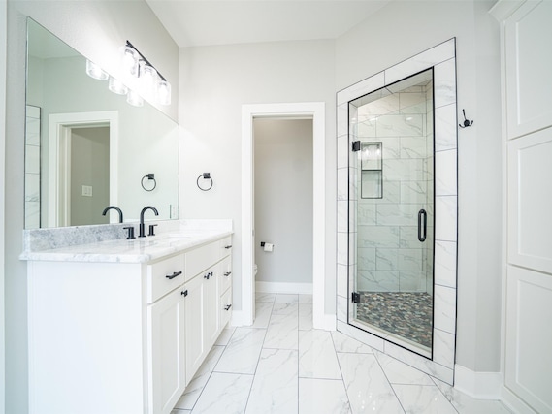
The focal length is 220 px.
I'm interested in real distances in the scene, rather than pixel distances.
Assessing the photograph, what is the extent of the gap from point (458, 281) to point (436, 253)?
0.20 metres

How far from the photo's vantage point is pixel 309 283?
294 centimetres

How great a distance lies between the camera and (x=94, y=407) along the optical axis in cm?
94

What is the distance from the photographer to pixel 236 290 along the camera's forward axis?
2.16 m

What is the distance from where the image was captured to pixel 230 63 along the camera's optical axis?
2.16m

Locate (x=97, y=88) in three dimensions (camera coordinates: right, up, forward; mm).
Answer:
(-1025, 684, 1333)

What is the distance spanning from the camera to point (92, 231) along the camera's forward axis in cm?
129

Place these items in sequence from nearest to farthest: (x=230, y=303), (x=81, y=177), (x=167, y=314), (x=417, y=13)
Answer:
(x=167, y=314) < (x=81, y=177) < (x=417, y=13) < (x=230, y=303)

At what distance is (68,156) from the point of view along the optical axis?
1.19m

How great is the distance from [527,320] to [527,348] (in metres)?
0.15

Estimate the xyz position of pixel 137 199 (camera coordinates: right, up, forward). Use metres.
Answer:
(-1.00, 0.06, 1.67)

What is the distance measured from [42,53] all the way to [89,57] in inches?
11.0

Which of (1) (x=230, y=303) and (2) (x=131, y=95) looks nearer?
(2) (x=131, y=95)

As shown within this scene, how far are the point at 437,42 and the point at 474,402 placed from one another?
2.22 m

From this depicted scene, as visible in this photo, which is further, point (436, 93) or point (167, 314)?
point (436, 93)

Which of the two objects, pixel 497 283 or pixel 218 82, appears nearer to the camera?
pixel 497 283

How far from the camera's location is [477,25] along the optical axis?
1.24 metres

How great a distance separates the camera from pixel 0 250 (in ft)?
2.96

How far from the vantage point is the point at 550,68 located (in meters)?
0.98

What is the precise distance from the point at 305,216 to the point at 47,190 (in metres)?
2.40

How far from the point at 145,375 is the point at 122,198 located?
107cm

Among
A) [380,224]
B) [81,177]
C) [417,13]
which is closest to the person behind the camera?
[81,177]

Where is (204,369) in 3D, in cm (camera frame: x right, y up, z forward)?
(-48, -112, 154)
